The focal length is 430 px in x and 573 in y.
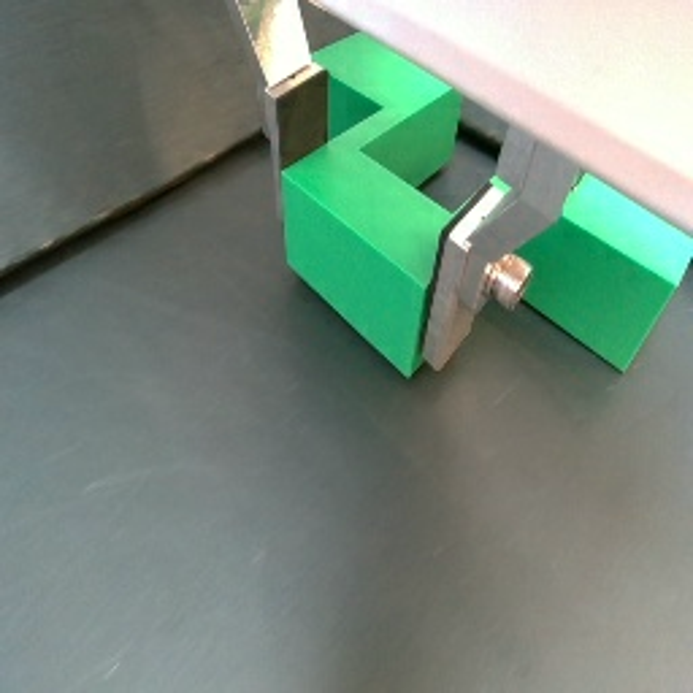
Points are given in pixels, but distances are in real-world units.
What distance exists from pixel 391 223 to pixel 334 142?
4.3 cm

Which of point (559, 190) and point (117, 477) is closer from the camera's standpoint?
point (559, 190)

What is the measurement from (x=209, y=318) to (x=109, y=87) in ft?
0.30

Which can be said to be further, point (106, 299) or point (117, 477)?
point (106, 299)

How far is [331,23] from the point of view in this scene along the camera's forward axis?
243 millimetres

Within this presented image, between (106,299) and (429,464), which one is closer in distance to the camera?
(429,464)

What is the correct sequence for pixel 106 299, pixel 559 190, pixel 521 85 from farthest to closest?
pixel 106 299
pixel 559 190
pixel 521 85

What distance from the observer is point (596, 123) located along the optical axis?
6.1cm

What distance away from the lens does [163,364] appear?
14.4 cm

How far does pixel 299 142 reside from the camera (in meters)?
0.16

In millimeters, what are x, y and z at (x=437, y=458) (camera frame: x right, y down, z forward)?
(29, 24, 125)

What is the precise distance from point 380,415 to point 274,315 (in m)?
0.05

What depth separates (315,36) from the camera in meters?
0.24

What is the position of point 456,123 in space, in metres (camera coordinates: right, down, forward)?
(0.060, -0.087, 0.215)

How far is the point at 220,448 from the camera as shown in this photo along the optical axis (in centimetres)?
12.6

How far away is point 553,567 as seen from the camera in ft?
0.36

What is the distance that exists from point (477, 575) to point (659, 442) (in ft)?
0.23

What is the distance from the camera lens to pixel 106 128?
0.18 m

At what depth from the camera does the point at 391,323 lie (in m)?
0.14

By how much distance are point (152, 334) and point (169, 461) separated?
0.140 ft

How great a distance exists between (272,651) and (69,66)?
0.18 metres

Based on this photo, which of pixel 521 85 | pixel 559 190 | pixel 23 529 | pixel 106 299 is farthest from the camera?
pixel 106 299

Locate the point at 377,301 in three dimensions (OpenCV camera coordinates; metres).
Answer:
(0.013, -0.012, 0.142)
